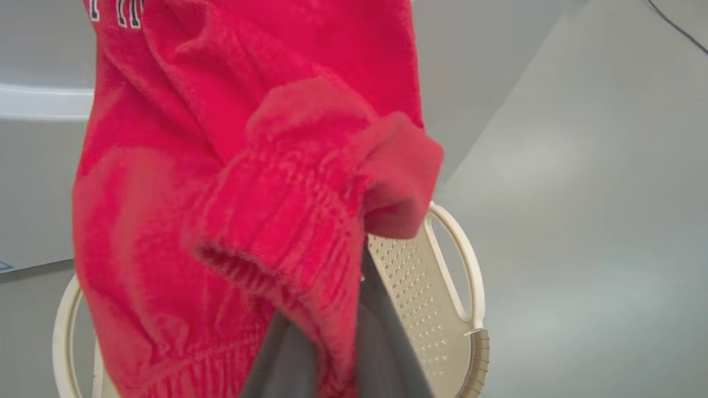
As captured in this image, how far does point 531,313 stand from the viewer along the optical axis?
0.40m

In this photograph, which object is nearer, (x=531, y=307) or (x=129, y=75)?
(x=129, y=75)

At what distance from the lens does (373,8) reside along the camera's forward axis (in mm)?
126

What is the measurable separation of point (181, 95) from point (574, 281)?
47.1cm

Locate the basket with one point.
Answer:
(438, 281)

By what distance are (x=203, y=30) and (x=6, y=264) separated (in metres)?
0.38

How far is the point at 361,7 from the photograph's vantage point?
0.13 m

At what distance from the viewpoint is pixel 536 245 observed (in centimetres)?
44.8

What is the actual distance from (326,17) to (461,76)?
0.557ft

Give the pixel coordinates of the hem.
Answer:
(295,230)

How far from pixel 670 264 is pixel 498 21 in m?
0.44

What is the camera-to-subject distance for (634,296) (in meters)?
0.43

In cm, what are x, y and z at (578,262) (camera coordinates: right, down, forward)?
(27.5, 7.7, 44.6)

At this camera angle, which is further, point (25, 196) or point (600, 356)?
point (600, 356)

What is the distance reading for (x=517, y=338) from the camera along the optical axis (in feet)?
1.27

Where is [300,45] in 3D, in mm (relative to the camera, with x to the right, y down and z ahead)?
(-20, -57, 125)

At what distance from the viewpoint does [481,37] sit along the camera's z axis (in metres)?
0.23

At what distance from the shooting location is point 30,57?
16.5 cm

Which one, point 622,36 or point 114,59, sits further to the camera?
point 622,36
